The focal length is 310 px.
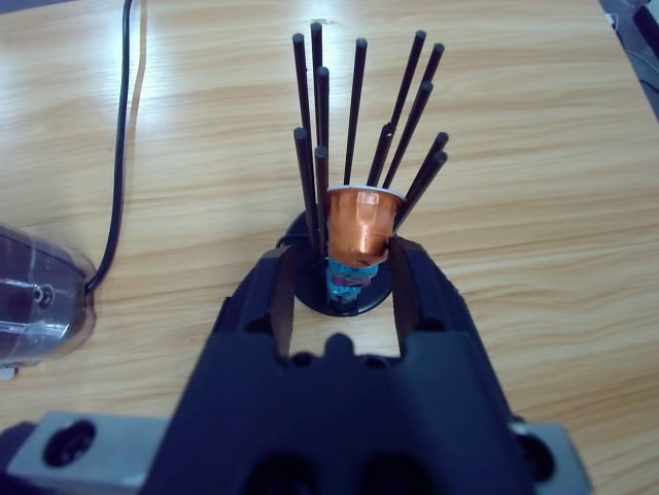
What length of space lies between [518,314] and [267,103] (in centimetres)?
32.4

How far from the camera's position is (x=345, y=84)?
0.332 metres

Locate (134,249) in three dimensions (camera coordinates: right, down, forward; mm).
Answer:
(-185, -11, 276)

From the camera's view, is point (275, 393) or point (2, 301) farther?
point (2, 301)

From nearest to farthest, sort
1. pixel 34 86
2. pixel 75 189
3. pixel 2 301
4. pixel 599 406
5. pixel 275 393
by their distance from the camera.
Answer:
1. pixel 275 393
2. pixel 2 301
3. pixel 599 406
4. pixel 75 189
5. pixel 34 86

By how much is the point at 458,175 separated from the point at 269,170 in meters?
0.192

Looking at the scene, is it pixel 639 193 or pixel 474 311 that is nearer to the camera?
pixel 474 311

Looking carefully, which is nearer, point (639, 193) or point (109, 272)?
point (109, 272)

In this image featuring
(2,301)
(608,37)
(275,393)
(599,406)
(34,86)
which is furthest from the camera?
(608,37)

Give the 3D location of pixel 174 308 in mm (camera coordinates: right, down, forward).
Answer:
(-142, 41, 266)

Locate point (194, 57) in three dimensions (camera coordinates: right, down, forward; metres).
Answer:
(-0.157, -0.222, 0.330)

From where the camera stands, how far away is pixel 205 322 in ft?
0.866

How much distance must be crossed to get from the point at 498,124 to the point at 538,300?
0.628 ft

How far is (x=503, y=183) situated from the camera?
31.3 centimetres

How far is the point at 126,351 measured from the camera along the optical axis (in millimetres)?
255

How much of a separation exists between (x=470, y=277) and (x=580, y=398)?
0.140m

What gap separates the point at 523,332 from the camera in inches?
10.89

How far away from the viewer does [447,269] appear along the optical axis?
28.7 centimetres

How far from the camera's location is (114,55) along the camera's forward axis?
32.6 cm

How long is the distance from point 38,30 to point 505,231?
0.567 m

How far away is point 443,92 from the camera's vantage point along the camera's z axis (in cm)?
33.7

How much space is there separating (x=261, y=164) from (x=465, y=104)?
23.2 cm

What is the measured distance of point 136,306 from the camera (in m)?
0.264
